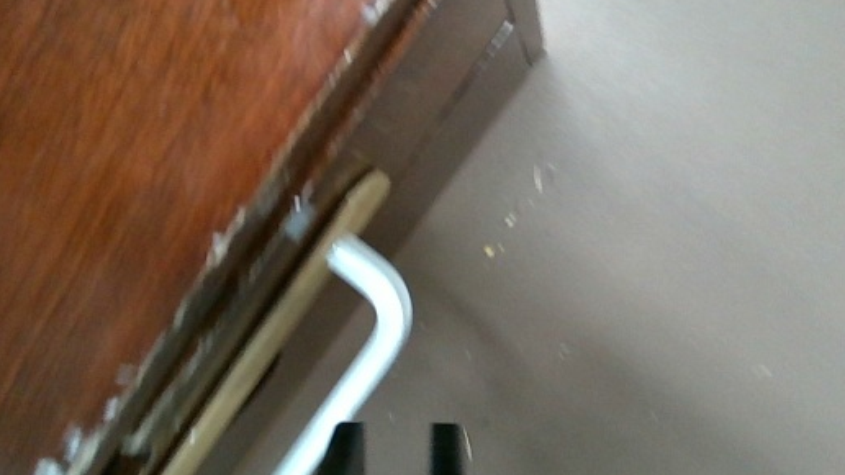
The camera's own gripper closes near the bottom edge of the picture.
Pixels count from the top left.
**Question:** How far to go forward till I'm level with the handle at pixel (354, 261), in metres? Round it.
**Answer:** 0.01 meters

